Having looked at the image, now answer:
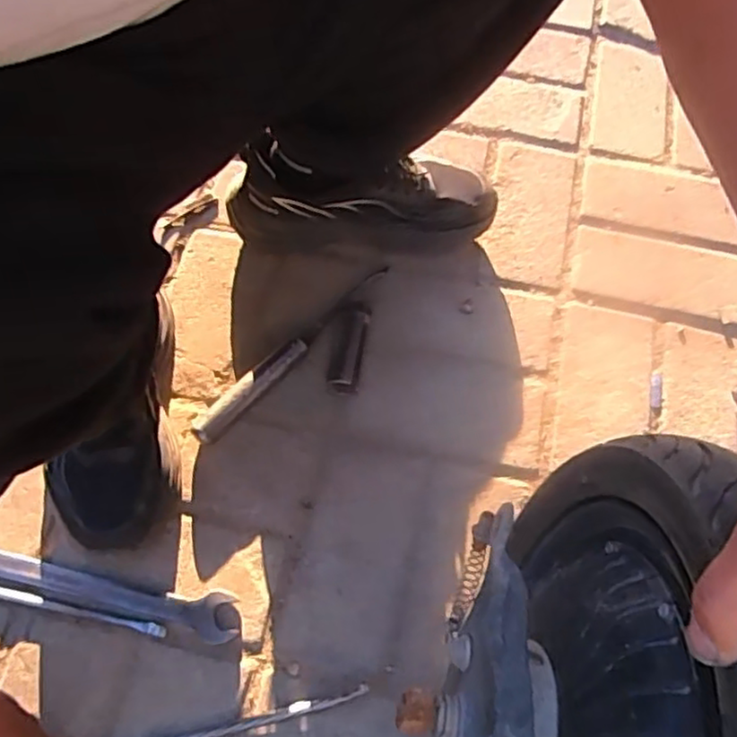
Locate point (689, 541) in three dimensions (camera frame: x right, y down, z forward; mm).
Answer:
(139, 75, 287)

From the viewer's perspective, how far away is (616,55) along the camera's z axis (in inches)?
33.02

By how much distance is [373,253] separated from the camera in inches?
26.93

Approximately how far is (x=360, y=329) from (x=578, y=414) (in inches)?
8.65

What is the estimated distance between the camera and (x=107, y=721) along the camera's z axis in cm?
50.1

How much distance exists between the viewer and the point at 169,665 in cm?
52.2

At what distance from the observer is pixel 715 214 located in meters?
0.731

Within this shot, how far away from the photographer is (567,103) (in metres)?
0.799

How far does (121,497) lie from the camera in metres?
0.529

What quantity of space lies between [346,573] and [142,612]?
167 millimetres

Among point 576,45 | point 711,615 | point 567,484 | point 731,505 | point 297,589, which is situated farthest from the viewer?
point 576,45

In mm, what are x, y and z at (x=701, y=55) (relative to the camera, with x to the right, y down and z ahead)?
(132, -124, 268)

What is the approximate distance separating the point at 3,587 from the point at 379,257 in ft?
1.476

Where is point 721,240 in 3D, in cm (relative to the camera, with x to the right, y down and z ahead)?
(37.9, -13.7, 71.9)

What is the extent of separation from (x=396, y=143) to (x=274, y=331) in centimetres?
20.7

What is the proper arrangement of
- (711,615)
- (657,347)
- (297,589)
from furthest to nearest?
(657,347)
(297,589)
(711,615)

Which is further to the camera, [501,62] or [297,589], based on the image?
[297,589]

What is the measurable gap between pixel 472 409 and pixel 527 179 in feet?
0.946

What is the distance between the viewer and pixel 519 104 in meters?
0.796

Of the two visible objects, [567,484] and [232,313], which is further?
[232,313]

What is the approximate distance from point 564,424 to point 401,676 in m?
0.266

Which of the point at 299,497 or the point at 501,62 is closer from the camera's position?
the point at 501,62

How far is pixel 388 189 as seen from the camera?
63.6 centimetres
